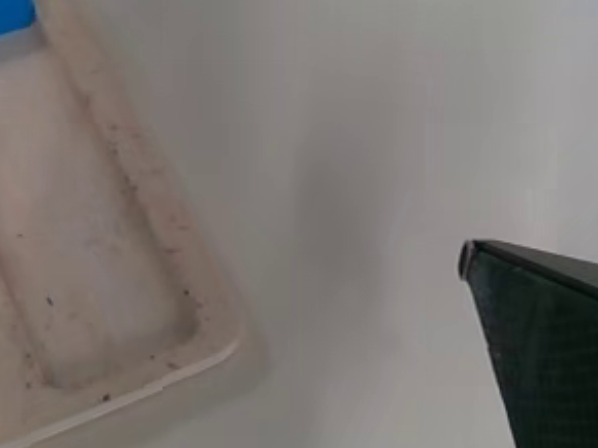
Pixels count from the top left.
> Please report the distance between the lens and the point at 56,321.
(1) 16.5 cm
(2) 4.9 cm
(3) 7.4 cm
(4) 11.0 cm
1
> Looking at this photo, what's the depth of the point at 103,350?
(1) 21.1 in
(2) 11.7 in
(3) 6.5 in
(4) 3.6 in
3
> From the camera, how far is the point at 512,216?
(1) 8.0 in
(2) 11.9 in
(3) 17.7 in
1
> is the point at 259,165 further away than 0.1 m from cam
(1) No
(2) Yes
2
